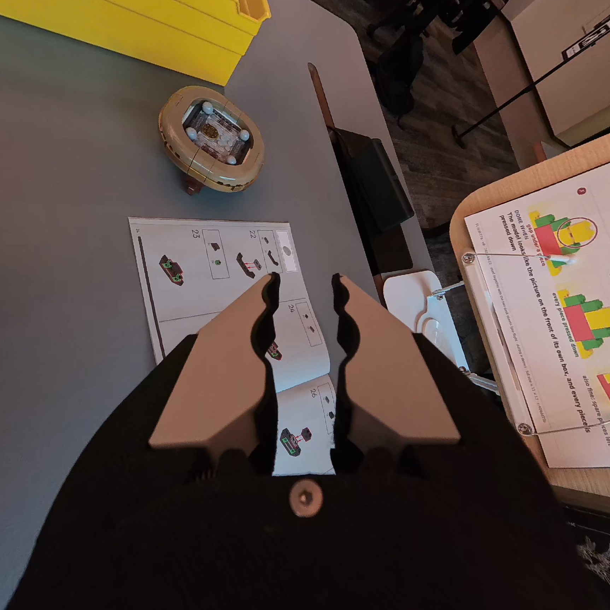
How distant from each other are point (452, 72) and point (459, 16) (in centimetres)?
106.3

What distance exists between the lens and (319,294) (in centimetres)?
36.7

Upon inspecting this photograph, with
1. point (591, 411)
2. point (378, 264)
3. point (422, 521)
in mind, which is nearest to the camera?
point (422, 521)

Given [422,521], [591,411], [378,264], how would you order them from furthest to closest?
[378,264] > [591,411] > [422,521]

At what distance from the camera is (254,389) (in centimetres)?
7.6

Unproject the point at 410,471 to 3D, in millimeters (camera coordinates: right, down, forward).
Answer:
(24, 37, 63)

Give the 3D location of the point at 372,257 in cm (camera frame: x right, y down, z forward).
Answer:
(10.9, -7.7, 45.0)

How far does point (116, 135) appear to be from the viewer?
0.898 ft

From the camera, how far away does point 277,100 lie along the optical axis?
40.6 centimetres

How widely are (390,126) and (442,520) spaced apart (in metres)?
2.42

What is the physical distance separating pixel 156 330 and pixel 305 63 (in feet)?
1.60

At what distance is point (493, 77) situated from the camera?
3.84 metres

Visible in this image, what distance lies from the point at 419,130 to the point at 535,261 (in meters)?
2.47

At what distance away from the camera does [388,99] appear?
194.2cm

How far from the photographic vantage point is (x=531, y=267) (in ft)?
0.97

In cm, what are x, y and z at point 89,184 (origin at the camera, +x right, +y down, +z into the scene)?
(-18.8, -10.7, 25.2)

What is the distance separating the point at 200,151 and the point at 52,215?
130 millimetres

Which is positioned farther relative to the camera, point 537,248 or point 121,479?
point 537,248

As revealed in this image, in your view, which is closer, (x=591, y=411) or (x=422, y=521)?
(x=422, y=521)

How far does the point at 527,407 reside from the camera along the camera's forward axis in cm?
30.2

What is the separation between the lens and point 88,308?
232 mm

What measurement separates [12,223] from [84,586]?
0.908ft
